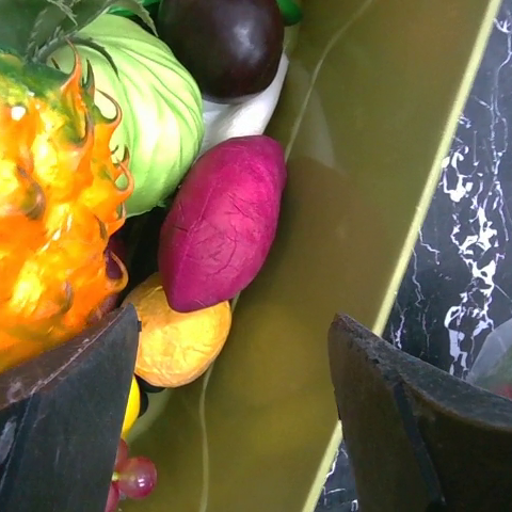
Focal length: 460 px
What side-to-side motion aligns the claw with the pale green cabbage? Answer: 3.0 centimeters to the left
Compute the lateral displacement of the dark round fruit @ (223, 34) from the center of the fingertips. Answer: 0.5 centimeters to the left
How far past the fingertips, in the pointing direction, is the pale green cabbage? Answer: 8.4 centimeters
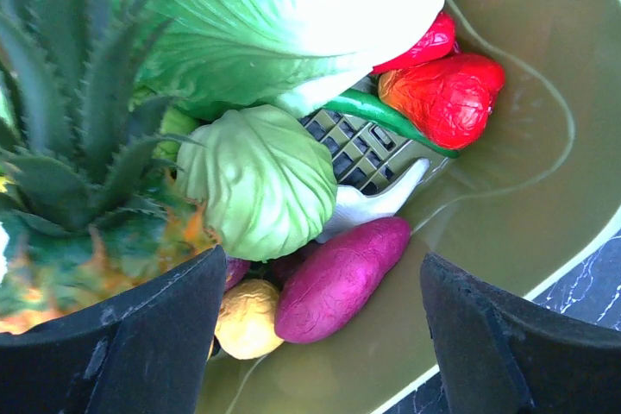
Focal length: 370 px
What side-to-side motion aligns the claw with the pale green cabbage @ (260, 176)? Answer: 3.3 centimeters to the left
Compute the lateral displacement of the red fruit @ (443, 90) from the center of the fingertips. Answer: 7.0 centimeters to the right
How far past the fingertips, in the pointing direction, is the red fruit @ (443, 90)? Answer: 11.4 centimeters
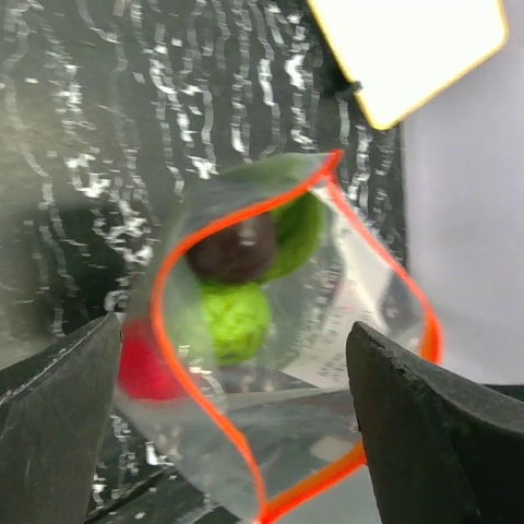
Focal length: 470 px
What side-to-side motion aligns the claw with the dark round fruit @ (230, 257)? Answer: 0.2 centimeters to the left
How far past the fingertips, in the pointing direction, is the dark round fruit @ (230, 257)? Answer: 8.1 centimeters
